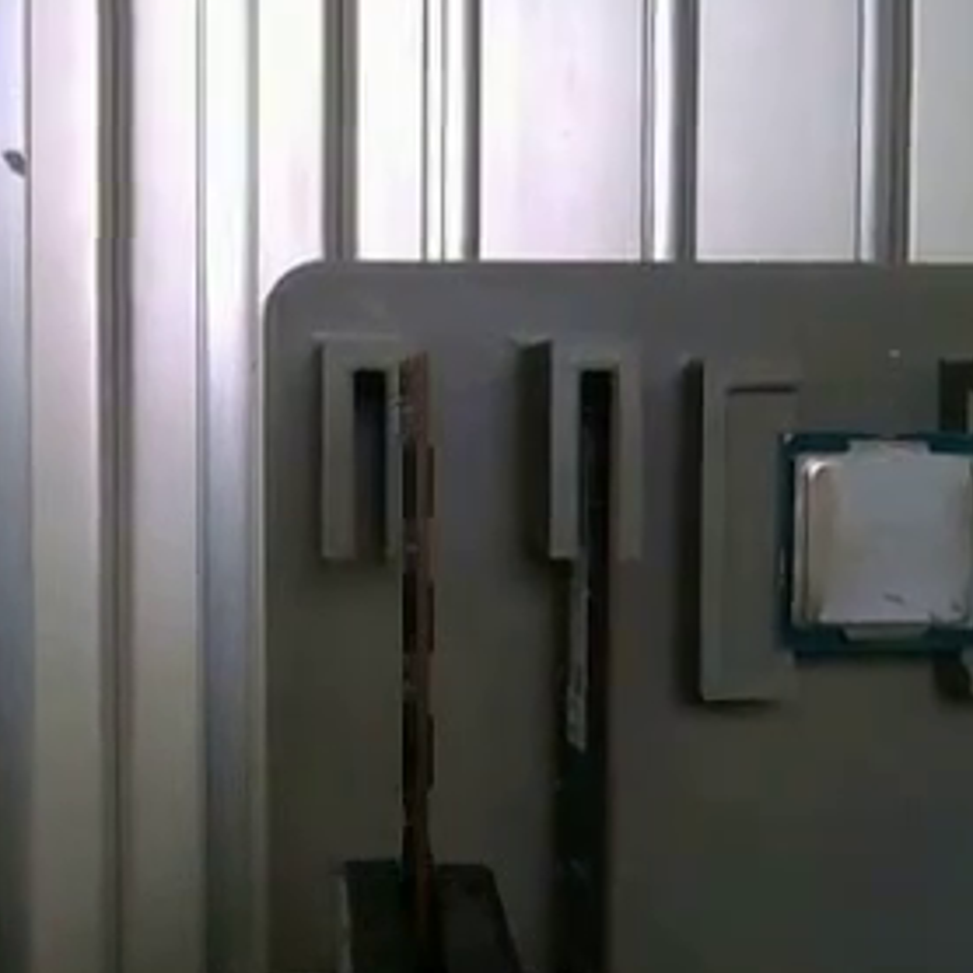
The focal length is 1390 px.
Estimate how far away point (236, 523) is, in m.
0.246
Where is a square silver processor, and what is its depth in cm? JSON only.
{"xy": [883, 505], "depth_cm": 23.0}
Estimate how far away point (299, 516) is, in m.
0.240
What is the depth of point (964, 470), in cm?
23.1
